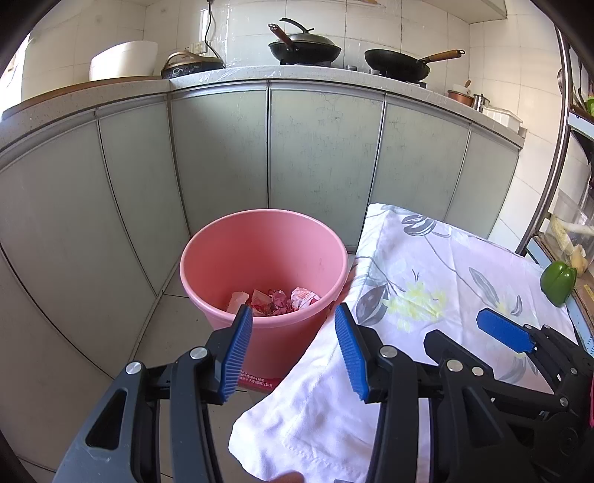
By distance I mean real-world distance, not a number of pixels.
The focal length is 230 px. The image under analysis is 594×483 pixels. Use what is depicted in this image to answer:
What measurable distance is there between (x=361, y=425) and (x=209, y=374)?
0.494 ft

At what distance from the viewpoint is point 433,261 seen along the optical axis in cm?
31.8

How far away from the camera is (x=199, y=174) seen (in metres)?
0.814

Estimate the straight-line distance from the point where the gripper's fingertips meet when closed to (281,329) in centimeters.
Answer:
11.1

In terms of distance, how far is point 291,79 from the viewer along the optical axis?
0.592 metres

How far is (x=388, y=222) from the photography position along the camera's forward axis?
1.222ft

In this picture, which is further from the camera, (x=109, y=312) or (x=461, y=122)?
(x=461, y=122)

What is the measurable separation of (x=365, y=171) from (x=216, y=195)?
58.9 cm

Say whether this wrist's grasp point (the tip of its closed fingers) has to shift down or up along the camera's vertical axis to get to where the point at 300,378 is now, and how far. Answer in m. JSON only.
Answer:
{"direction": "down", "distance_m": 0.075}

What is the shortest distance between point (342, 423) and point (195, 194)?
0.938 m

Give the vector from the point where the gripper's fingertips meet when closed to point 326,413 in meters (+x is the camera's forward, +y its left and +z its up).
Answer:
(0.021, -0.025, -0.096)

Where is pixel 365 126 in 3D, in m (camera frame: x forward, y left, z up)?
(0.685, -0.244, 0.437)

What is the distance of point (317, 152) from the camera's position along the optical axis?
760mm

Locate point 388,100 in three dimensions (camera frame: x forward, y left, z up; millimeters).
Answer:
(613, -320, 520)

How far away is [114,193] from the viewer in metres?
0.467

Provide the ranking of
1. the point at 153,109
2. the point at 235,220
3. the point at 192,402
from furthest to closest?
the point at 153,109 → the point at 235,220 → the point at 192,402

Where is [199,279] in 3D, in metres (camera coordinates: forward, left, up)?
(0.309, 0.140, -0.040)

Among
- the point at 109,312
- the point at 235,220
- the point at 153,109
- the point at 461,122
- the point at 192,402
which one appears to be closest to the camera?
the point at 192,402

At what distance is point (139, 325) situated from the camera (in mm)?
604

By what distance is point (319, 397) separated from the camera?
6.35 inches

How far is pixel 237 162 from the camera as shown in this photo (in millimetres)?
789

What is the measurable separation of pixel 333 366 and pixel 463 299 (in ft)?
0.727

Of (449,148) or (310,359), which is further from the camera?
(449,148)

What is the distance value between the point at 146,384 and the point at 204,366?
0.025 metres

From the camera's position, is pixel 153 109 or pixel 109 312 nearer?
pixel 109 312

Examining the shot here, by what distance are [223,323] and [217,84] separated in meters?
0.772

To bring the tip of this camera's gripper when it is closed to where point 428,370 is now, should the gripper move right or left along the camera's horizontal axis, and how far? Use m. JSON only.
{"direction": "right", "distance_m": 0.051}
